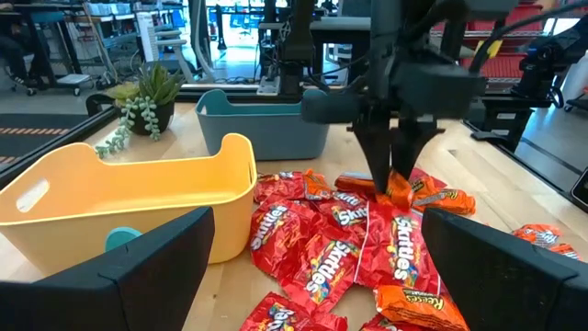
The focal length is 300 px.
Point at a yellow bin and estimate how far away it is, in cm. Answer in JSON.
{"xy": [76, 197], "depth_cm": 32.0}
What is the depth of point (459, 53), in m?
0.72
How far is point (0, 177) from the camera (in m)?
0.38
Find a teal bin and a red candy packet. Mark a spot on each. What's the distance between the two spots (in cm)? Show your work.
Teal bin: at (287, 138), depth ≈ 43.4 cm
Red candy packet: at (315, 288), depth ≈ 24.7 cm
Difference across the image ≈ 14.7 cm
Depth difference = 43.4 - 24.7 = 18.7 cm
Distance = sqrt(difference across the image^2 + depth difference^2) = sqrt(14.7^2 + 18.7^2) = 23.8 cm
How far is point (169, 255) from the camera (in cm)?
7.5
